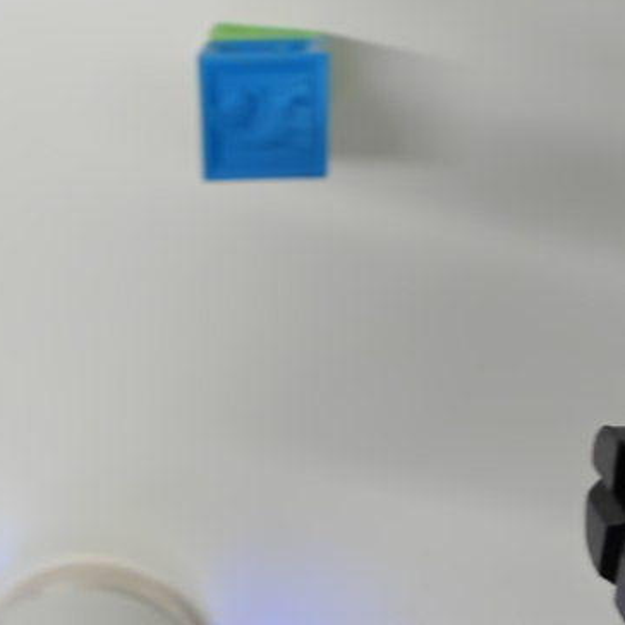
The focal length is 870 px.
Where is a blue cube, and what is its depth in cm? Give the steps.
Location: (263, 88)
Opposite edges: (263, 40), (267, 177)
Size in the image = √((267 − 263)² + (177 − 40)²) = 137 px
True size ≈ 6.2 cm
Distance from the camera = focal length × true size / size in the image = 870 × 6.2 / 137 = 39.4 cm
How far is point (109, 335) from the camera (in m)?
0.494
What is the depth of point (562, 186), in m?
0.467
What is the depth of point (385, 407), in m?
0.505
